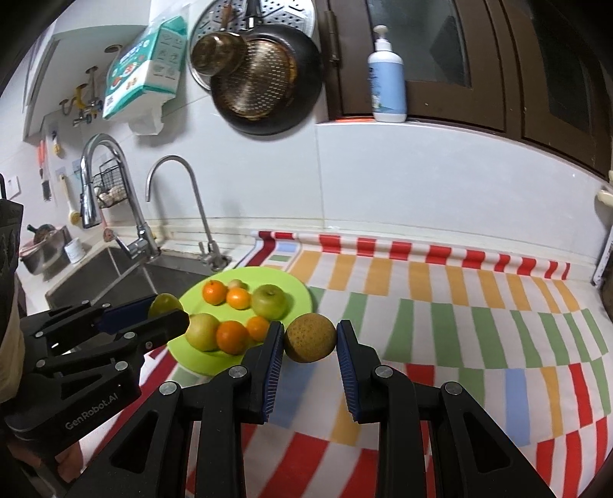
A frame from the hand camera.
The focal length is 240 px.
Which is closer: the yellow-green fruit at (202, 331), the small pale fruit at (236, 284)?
The closer one is the yellow-green fruit.

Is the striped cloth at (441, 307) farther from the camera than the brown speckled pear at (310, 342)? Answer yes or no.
yes

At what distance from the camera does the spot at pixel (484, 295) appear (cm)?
It's 31.3 centimetres away.

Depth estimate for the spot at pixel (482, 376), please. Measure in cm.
Somewhere near 20.1 centimetres.

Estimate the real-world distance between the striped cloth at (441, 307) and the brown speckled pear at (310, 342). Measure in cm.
Somewhere around 28.7 centimetres.

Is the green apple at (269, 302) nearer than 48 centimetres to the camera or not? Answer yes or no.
yes

